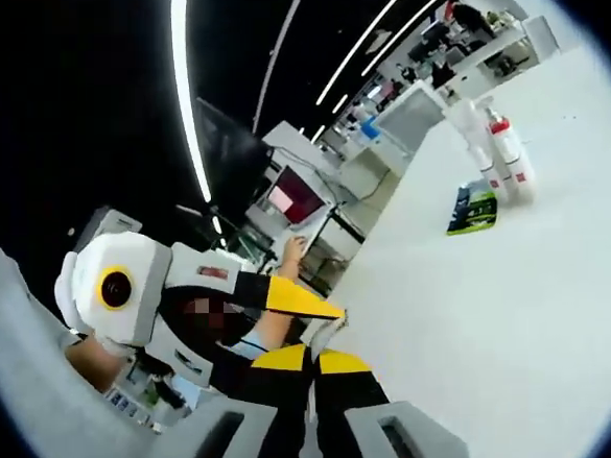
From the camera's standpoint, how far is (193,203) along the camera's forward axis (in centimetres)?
395.1

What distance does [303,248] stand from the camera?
756mm

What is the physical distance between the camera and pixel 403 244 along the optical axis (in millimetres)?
487

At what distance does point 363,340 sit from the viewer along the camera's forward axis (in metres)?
0.361

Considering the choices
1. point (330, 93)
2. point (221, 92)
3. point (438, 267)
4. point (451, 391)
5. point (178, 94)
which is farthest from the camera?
point (330, 93)

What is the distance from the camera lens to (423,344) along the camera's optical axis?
246 mm

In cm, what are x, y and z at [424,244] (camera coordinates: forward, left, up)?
(41.4, -24.8, -2.9)

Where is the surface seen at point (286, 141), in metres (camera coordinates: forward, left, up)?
(4.629, 0.416, 1.953)

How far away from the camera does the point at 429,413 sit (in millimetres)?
152

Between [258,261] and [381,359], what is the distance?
138.5cm

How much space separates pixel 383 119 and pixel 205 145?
0.957m

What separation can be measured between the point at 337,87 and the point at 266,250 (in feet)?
17.333

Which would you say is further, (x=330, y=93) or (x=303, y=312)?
(x=330, y=93)

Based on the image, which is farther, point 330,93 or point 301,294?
point 330,93

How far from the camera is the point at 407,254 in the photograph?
446mm

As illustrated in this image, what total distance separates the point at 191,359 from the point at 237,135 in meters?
0.727

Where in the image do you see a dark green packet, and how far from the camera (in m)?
[472, 209], 0.335 m

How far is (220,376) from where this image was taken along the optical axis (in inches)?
4.26
